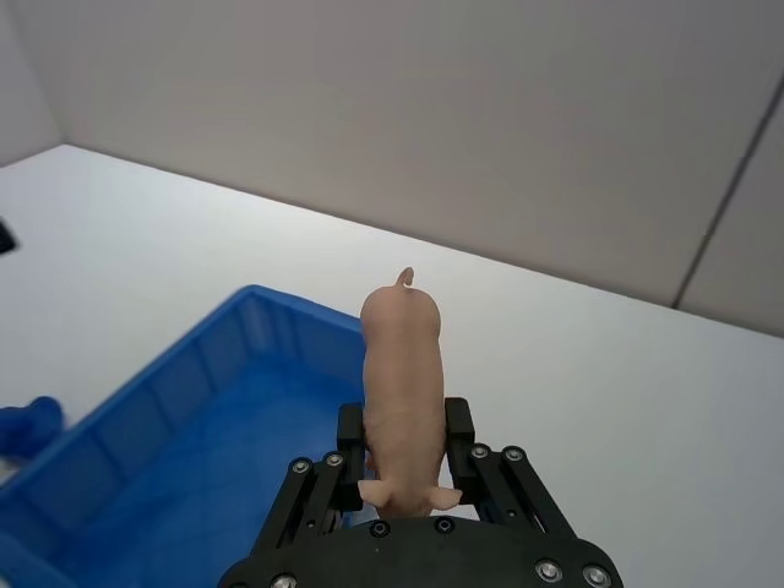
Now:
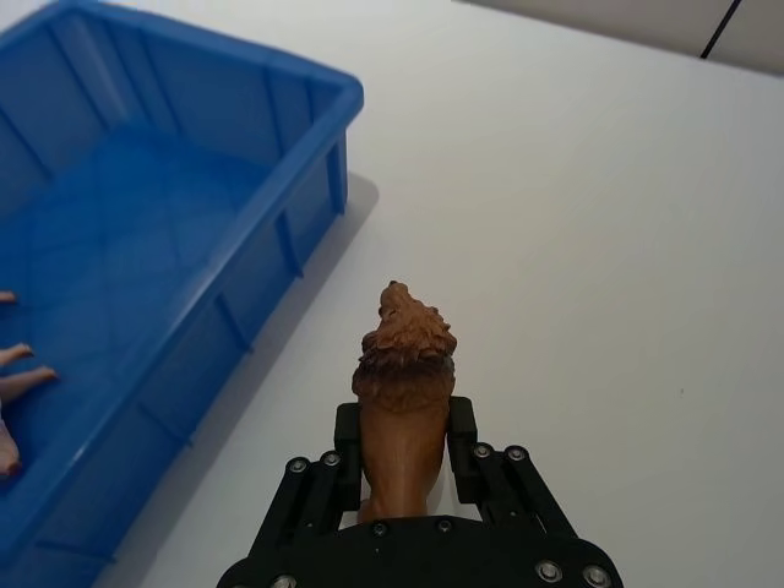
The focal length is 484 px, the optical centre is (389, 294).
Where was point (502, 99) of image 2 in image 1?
[524, 338]
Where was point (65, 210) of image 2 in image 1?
[224, 416]
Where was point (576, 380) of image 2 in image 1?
hidden
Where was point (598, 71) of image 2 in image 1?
[595, 316]
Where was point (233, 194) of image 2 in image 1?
[335, 409]
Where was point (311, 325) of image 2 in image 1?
hidden
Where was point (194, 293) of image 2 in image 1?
hidden
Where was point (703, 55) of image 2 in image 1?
[674, 306]
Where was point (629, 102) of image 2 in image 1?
[618, 341]
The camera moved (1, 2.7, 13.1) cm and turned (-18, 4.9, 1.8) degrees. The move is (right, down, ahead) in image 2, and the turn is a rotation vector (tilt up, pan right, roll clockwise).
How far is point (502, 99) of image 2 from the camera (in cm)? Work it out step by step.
In image 1: (524, 338)
Lens distortion: small
With the camera's turn undone = (524, 338) rotated by (18, -4.9, -1.8) degrees = (481, 181)
Parallax in y = 181 - 99 = 82 px
Pixels from centre = 181 - 294 = -113 px
Depth = (focal length × move down - pixels from centre × move ahead) / parallax = (484 × 2.7 - (-113) × 13.1) / 82 = (1306.8 - (-1480.3)) / 82 = 2787.1 / 82 = 34.0 cm
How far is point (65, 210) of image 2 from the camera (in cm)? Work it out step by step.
In image 1: (224, 416)
Lens distortion: small
With the camera's turn undone = (224, 416) rotated by (18, -4.9, -1.8) degrees = (184, 269)
Parallax in x = 184 - 65 = 119 px
Pixels from centre = 184 - 389 = -205 px
Depth = (focal length × move right - pixels from centre × move ahead) / parallax = (484 × 1 - (-205) × 13.1) / 119 = (484 - (-2685.5)) / 119 = 3169.5 / 119 = 26.6 cm
